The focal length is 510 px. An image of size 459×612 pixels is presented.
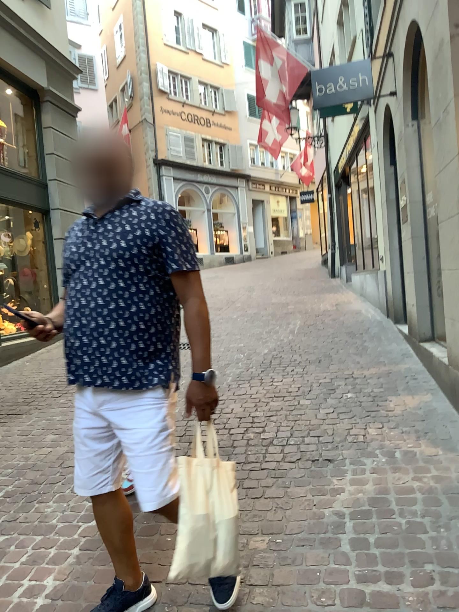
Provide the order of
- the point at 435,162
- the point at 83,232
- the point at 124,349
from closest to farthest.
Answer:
the point at 124,349
the point at 83,232
the point at 435,162

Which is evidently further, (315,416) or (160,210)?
(315,416)

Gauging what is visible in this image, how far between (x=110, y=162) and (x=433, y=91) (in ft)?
7.85

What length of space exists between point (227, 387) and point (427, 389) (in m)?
1.64

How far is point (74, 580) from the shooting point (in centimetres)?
203

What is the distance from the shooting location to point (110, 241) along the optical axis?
1.68 m

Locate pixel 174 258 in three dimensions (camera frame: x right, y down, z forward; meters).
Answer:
(-0.18, -0.14, 1.69)

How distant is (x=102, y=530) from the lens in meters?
1.80

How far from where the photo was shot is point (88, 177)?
1770mm

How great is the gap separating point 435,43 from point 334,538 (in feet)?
9.27

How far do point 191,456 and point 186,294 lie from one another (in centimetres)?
52

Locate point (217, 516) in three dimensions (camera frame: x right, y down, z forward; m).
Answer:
(-0.03, 0.64, 1.50)

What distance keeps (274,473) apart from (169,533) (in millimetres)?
712

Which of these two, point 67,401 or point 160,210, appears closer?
point 160,210

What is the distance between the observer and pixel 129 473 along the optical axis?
1783 mm

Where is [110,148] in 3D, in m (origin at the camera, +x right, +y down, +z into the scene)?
(-0.40, -0.51, 1.72)

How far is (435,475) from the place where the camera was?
2533 millimetres

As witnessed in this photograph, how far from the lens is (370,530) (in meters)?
2.13

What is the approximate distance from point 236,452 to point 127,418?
1550mm

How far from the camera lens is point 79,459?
176cm

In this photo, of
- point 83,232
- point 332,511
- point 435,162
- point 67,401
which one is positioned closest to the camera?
point 83,232

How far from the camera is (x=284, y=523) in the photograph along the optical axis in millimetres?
2246

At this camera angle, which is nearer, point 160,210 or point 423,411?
point 160,210
